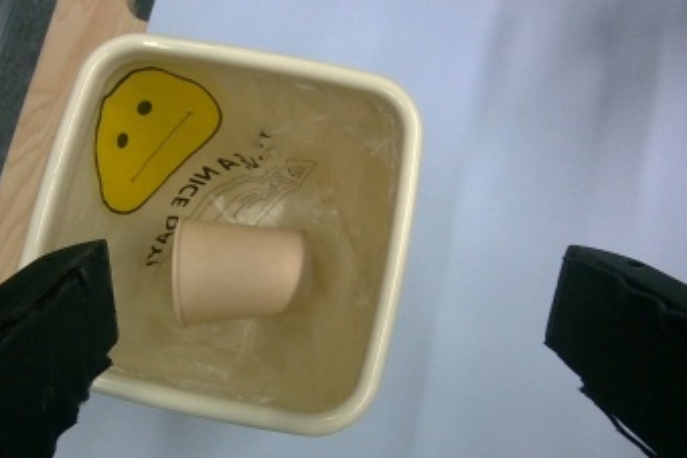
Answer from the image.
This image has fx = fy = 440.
the brown paper cup physical width - 0.056 m
true width of the yellow neutral face sticker - 0.068 m
the brown paper cup span - 0.082 m
the yellow neutral face sticker seen at (x=148, y=138) → the brown paper cup seen at (x=236, y=272) length - 0.090 m
